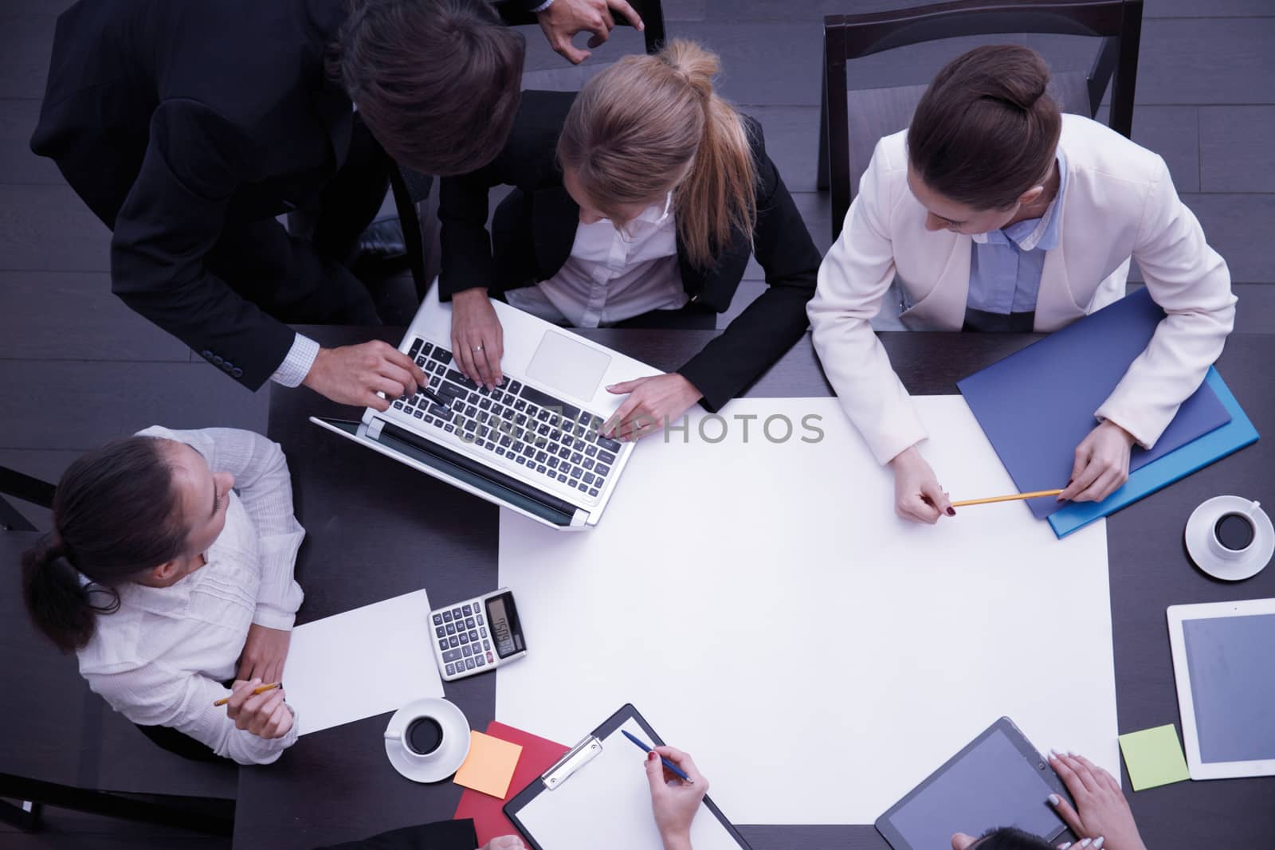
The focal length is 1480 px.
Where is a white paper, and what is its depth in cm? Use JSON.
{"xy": [813, 616], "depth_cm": 182.8}
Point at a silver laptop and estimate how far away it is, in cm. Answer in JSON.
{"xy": [509, 420], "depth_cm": 188.5}
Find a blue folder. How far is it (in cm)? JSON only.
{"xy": [1070, 397], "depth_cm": 188.2}
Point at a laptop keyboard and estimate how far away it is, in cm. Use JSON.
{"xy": [513, 422], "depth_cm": 188.3}
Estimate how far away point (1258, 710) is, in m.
1.76
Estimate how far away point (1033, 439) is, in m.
1.86
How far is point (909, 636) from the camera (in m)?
1.81
